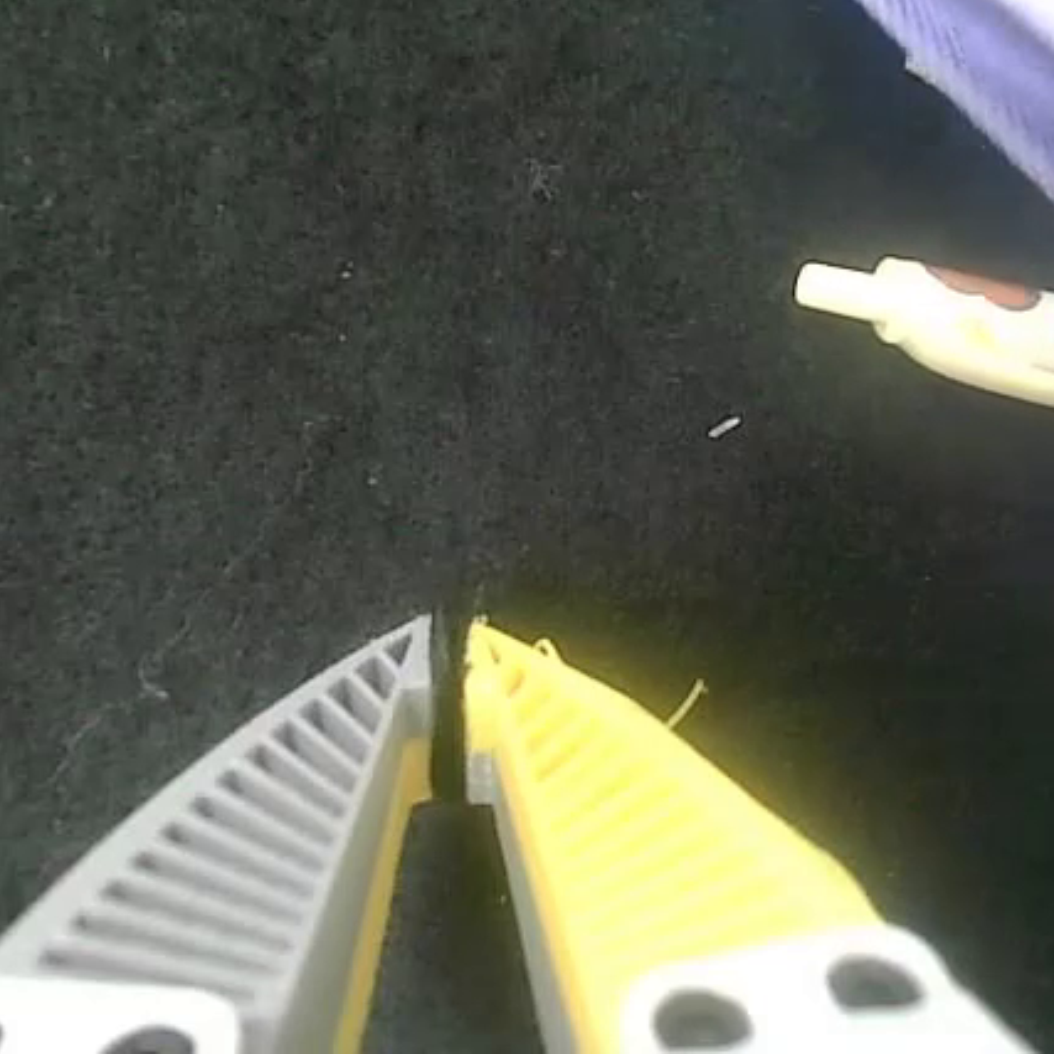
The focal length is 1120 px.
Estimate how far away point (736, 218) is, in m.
0.153
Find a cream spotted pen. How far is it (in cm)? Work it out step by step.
Pixel: (1023, 341)
Endpoints: (1019, 399), (1043, 292)
Size in the image = √((1043 − 1019)² + (399 − 292)²) = 110 px
Actual size ≈ 1.4 cm
Distance from the camera = focal length × actual size ÷ size in the image = 1120 × 1.4 ÷ 110 = 14.3 cm
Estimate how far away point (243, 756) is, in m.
0.104
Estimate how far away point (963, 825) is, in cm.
14.3
